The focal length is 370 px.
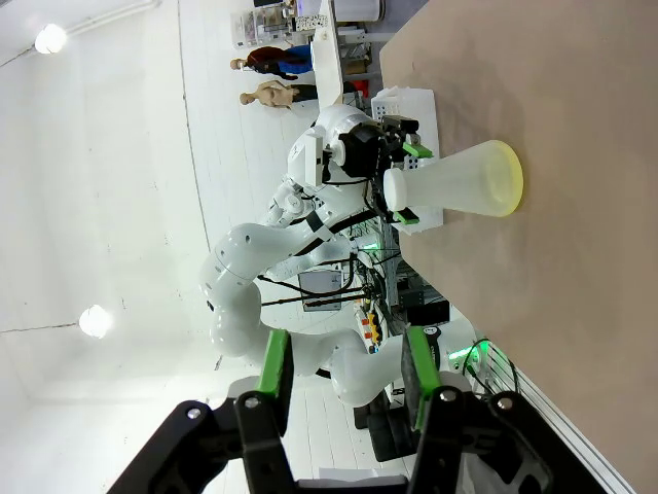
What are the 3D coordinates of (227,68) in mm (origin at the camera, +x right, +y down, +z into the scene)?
(-1213, -2172, 3918)

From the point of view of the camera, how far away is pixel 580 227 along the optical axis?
0.334 meters

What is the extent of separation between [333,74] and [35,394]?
17.047 feet

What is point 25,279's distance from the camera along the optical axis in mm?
3794

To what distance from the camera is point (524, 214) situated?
438mm

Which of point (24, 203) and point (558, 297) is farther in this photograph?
point (24, 203)

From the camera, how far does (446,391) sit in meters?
0.102

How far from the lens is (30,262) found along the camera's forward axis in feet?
12.740

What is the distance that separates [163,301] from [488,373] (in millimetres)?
4535

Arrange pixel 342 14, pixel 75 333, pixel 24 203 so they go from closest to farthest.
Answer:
pixel 342 14 < pixel 24 203 < pixel 75 333

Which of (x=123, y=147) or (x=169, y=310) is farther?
(x=169, y=310)

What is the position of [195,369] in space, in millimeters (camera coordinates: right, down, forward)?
(-1649, 1424, 4216)

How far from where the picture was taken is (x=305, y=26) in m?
1.845

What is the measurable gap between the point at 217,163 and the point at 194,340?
234.8 centimetres

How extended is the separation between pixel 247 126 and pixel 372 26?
1837mm

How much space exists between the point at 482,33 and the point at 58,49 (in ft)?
17.653

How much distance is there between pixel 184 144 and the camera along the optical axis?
408.9cm

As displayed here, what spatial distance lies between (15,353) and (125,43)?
4.268 meters

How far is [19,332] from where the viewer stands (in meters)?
3.665

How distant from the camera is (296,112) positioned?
164.66 inches

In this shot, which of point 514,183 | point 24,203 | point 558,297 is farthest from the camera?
point 24,203

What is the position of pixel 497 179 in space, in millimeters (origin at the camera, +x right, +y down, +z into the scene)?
(216, -96, 447)

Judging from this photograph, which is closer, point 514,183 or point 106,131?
point 514,183
